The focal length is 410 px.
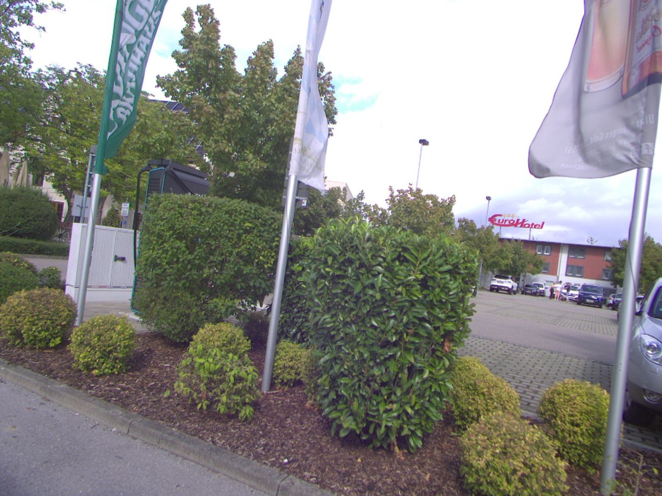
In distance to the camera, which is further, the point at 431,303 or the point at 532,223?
the point at 532,223

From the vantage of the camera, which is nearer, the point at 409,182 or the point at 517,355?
the point at 517,355

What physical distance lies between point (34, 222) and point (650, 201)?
17063mm

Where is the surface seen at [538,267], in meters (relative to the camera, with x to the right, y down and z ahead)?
(31.80, 2.82, 61.32)

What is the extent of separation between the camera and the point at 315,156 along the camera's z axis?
472cm

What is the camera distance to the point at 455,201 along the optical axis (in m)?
25.6

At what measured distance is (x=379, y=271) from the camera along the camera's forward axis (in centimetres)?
254

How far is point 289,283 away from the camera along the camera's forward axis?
4.83 m

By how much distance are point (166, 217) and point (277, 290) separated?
1465 millimetres

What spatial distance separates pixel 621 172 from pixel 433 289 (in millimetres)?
1887

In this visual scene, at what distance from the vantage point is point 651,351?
13.4ft

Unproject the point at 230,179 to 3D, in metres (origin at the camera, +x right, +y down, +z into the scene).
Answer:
(-2.90, -1.90, 12.03)

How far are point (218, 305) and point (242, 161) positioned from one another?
258 inches

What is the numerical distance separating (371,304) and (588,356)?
7.95m

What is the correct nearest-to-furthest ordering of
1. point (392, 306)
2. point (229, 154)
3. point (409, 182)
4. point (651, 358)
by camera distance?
1. point (392, 306)
2. point (651, 358)
3. point (229, 154)
4. point (409, 182)

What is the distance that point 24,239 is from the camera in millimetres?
14389

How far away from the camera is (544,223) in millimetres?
67098

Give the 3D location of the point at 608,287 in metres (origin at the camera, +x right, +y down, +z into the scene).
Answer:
(42.59, 5.91, 60.86)

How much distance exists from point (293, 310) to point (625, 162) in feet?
11.4

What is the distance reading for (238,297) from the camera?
15.7 feet

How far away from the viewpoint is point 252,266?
4.73m

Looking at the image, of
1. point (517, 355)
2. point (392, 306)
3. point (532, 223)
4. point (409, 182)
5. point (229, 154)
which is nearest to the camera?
point (392, 306)

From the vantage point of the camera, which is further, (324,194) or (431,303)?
(324,194)
